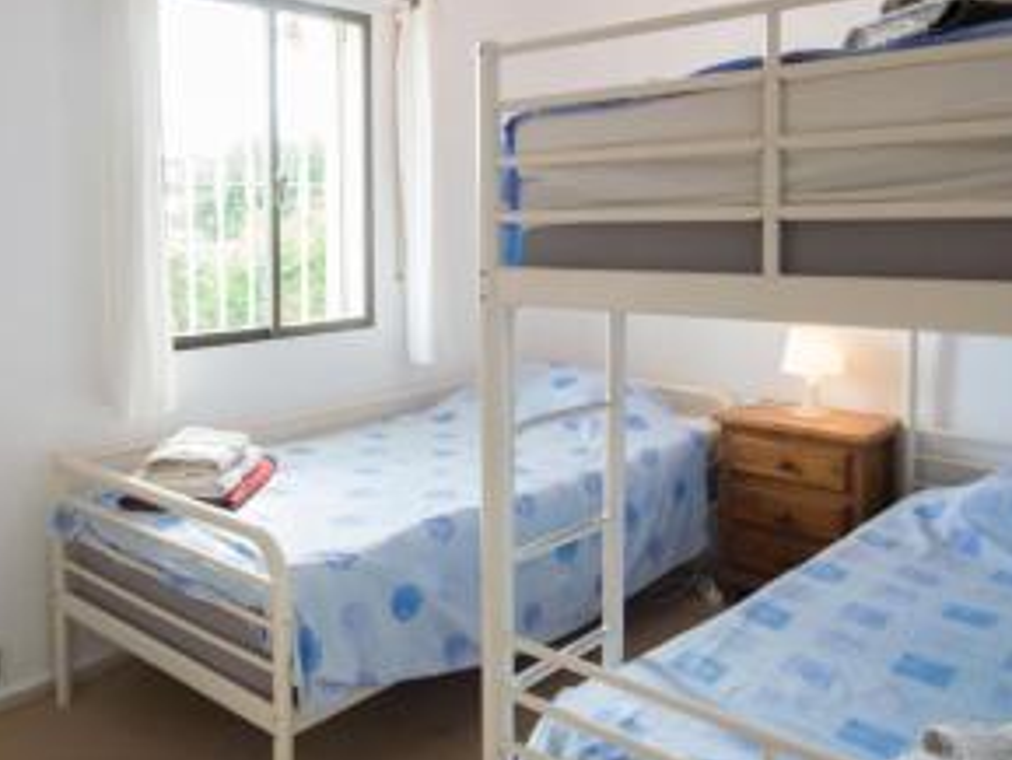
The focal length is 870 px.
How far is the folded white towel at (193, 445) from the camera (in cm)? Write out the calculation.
Edge pixels: (156, 444), (253, 450)
Real size ≈ 28.1 cm
Size in pixels = √((253 − 156)² + (450 − 444)²) = 97 px
Distance = focal length × real size ÷ size in pixels = 870 × 28.1 ÷ 97 = 252.0 cm
